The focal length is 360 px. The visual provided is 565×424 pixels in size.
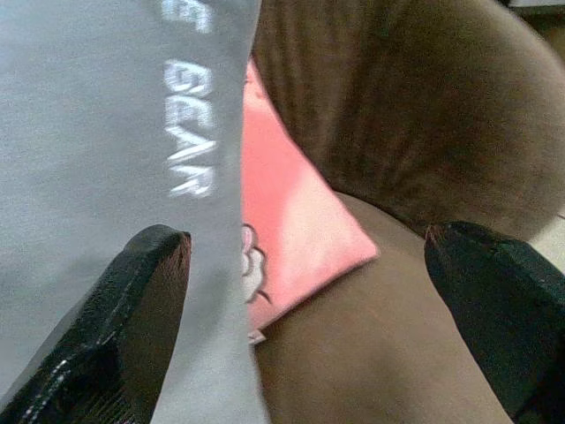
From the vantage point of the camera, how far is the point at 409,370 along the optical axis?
0.357 m

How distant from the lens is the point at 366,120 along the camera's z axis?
0.518 meters

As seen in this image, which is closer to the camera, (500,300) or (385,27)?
(500,300)

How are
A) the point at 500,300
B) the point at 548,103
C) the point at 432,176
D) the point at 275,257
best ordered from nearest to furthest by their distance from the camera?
1. the point at 500,300
2. the point at 275,257
3. the point at 548,103
4. the point at 432,176

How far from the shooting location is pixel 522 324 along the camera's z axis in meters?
0.068

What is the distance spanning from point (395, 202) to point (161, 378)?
1.682ft

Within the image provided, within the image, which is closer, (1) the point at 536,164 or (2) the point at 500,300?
(2) the point at 500,300

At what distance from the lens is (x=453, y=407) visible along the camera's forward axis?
0.342m

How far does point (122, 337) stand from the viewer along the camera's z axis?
2.43 inches

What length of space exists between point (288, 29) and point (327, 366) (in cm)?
41.8

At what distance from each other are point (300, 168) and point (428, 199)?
0.225 meters

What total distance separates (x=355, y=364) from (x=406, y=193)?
0.273 m

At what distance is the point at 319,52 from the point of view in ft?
1.624

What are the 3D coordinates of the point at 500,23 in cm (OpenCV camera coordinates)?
(26.4, -22.4, 43.1)

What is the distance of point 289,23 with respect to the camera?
1.579 feet

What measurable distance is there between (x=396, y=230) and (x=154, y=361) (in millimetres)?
492

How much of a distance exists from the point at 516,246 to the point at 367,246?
344 mm

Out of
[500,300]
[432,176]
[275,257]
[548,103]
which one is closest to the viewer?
[500,300]

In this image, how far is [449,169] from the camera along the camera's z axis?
47.1 centimetres

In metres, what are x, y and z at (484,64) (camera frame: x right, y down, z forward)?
(0.242, -0.174, 0.428)

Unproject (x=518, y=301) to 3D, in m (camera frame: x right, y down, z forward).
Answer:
(0.046, 0.018, 0.069)

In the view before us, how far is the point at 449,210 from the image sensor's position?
1.612 ft

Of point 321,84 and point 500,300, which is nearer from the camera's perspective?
point 500,300
